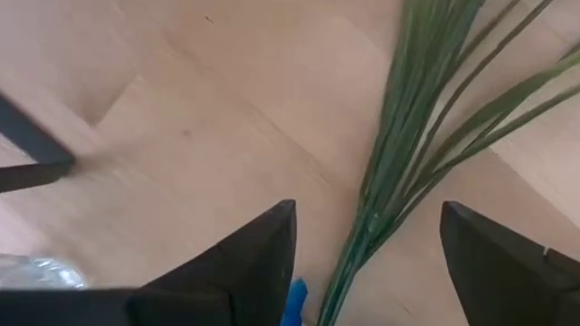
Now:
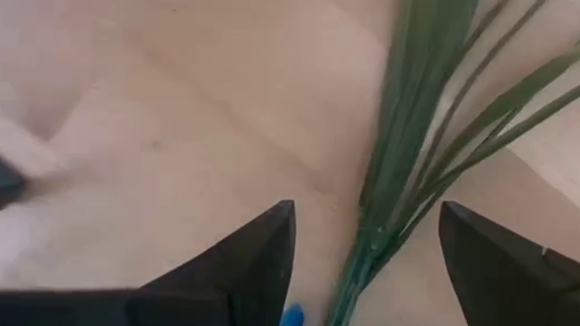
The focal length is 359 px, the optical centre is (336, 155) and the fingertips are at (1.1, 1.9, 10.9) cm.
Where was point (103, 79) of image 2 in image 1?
[144, 73]
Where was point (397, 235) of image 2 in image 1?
[392, 220]
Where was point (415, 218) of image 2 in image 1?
[409, 206]
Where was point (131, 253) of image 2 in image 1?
[159, 229]
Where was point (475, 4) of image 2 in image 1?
[469, 23]
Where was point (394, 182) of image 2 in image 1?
[391, 175]
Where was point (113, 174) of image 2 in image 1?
[149, 158]
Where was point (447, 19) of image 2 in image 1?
[444, 34]
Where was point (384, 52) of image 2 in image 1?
[386, 61]
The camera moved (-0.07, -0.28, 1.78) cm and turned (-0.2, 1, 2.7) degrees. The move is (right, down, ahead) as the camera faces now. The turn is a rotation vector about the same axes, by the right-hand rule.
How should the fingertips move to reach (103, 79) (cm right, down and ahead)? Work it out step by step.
Same point in image 1: (144, 73)
Lens distortion: small
With the camera's turn undone = (144, 73) rotated by (0.2, -1, -2.7) degrees = (132, 80)
Shift in x = 132 − 103 = 29 px
Pixels from centre = 132 − 336 = -204 px
Depth = (focal length × move right − pixels from centre × move ahead) ÷ shift = (359 × (-0.07) − (-204) × 1.78) ÷ 29 = (-25.13 − (-363.12)) ÷ 29 = 337.99 ÷ 29 = 11.7 cm
Right of the camera = (x − centre x) × depth ÷ focal length = (103 − 336) × 11.7 ÷ 359 = -7.6 cm
Down from the camera = (y − centre y) × depth ÷ focal length = (79 − 155) × 11.7 ÷ 359 = -2.5 cm
Offset = (right, down, depth) − fingertips = (-7.6, -2.5, 11.7) − (1.1, 1.9, 10.9) = (-8.7, -4.4, 0.8) cm
Would closing now pinch that exact spot? no
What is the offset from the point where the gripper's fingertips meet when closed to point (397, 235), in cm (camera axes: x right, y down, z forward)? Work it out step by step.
Same point in image 1: (392, 220)
Lens distortion: small
With the camera's turn undone = (392, 220) rotated by (0.2, -1, -2.7) degrees = (389, 216)
Shift in y = 216 − 235 = -19 px
Pixels from centre = 216 − 155 = 61 px
Depth = (focal length × move down − pixels from centre × move ahead) ÷ shift = (359 × (-0.28) − 61 × 1.78) ÷ (-19) = (-100.52 − 108.58) ÷ (-19) = -209.1 ÷ (-19) = 11.0 cm
Right of the camera = (x − centre x) × depth ÷ focal length = (397 − 336) × 11.0 ÷ 359 = 1.9 cm
Down from the camera = (y − centre y) × depth ÷ focal length = (235 − 155) × 11.0 ÷ 359 = 2.5 cm
Offset = (right, down, depth) − fingertips = (1.9, 2.5, 11.0) − (1.1, 1.9, 10.9) = (0.8, 0.6, 0.1) cm
Would closing now pinch that exact spot? yes
